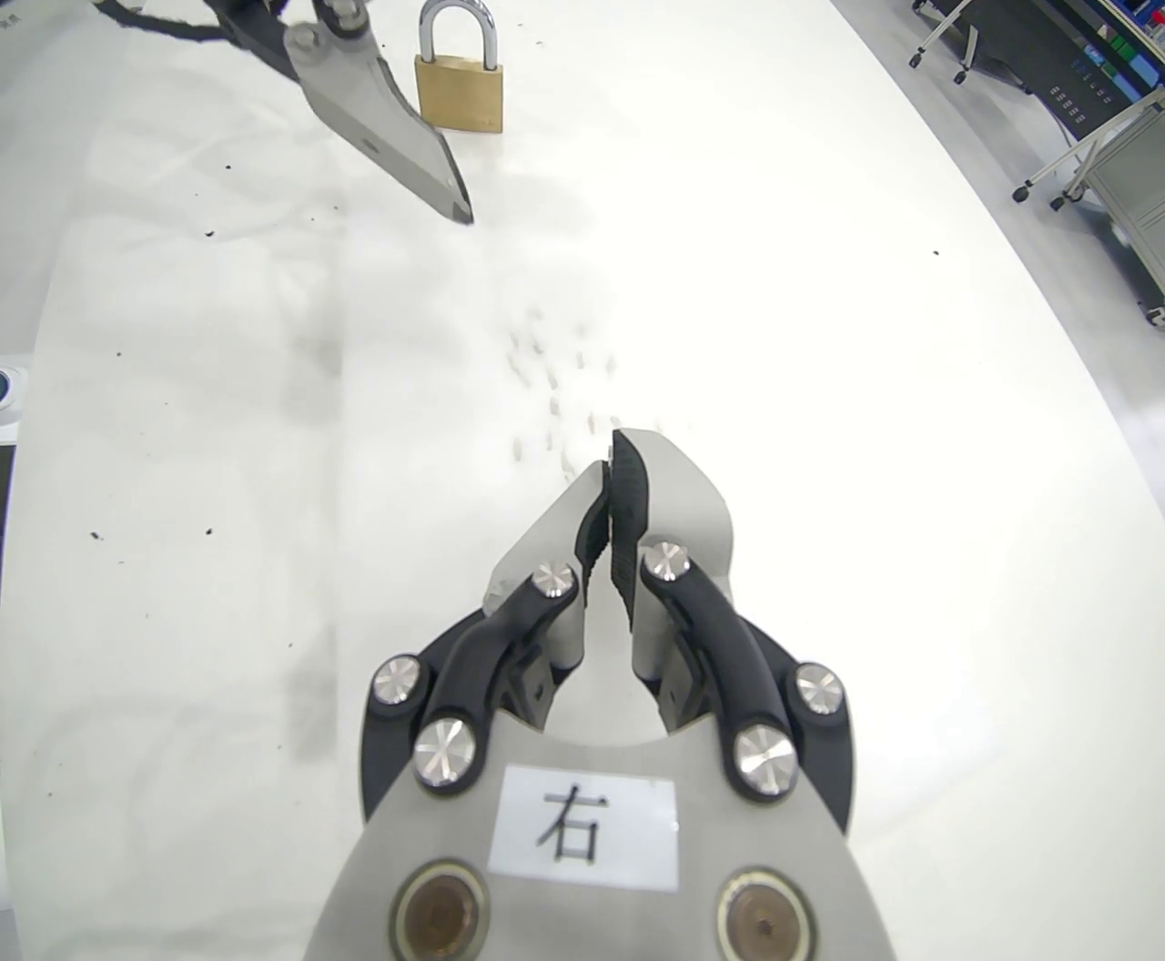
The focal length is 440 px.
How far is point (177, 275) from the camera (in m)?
0.180
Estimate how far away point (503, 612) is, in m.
0.075
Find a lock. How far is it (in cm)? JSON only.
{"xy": [461, 93], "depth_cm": 22.3}
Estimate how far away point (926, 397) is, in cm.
24.0
